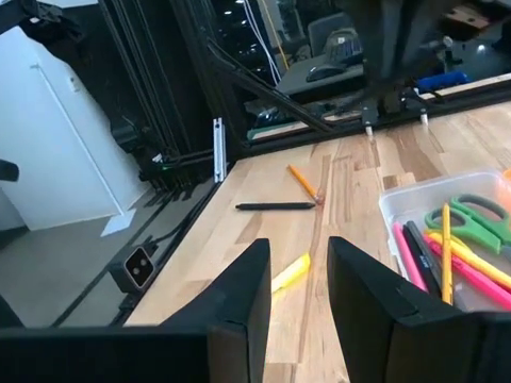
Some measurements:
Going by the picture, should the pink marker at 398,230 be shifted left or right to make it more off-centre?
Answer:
right
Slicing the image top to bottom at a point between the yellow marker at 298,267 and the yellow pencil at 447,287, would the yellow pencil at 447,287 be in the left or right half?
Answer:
right
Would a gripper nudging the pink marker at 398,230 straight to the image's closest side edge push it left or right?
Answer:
right
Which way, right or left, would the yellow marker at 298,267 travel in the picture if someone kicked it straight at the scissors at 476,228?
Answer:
right
